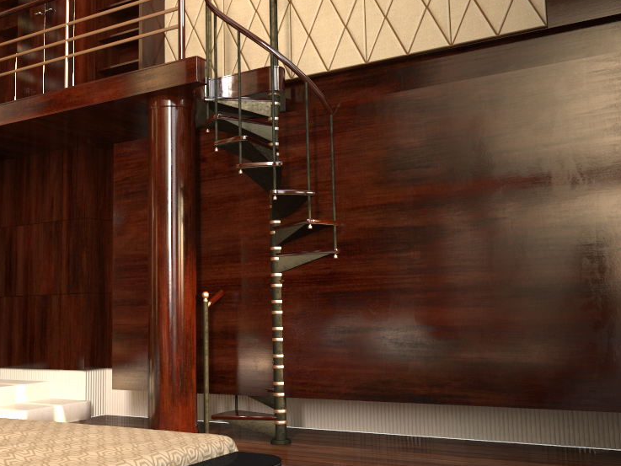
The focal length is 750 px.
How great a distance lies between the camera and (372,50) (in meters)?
5.13

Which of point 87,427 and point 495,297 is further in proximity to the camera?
point 495,297

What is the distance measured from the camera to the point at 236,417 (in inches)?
183

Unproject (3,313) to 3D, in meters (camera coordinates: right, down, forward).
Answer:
(-2.66, 0.69, 6.43)

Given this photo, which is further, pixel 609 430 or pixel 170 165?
pixel 170 165

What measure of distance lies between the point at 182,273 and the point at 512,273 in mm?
2009

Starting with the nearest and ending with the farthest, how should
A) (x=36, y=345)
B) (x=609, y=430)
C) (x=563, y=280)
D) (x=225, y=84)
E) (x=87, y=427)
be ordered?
(x=87, y=427), (x=563, y=280), (x=609, y=430), (x=225, y=84), (x=36, y=345)

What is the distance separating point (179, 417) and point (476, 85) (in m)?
2.64

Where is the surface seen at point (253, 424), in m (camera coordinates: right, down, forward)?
(-0.36, 1.18, 4.64)

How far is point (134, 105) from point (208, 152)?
59cm

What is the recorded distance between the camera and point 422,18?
4965 mm

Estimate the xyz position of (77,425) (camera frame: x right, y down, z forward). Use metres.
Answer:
(-0.91, 0.75, 2.91)

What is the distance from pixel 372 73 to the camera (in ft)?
17.1

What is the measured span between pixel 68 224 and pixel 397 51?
3026 millimetres

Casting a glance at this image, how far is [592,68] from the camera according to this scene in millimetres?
3847

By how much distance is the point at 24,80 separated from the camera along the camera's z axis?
20.5 ft

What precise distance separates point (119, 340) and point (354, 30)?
2750 mm

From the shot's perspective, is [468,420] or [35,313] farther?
[35,313]

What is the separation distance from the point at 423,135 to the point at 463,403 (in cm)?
150

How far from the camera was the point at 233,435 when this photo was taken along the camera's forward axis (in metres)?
4.94

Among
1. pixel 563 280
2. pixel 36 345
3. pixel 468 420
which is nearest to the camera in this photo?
pixel 563 280

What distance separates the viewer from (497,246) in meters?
4.02

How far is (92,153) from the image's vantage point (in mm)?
6135
